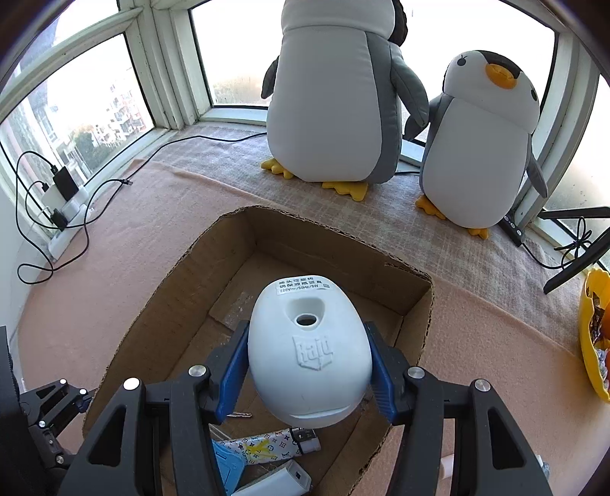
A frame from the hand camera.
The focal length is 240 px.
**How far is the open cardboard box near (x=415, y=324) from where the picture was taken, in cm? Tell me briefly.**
Somewhere near 14.2 cm.

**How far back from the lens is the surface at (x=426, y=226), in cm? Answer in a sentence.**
It's 24.5 cm away.

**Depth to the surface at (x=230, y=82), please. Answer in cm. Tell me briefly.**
38.0 cm from the camera.

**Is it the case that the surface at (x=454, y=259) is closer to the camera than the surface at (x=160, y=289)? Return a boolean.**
false

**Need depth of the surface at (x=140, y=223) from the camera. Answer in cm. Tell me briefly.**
Somewhere near 27.8 cm.

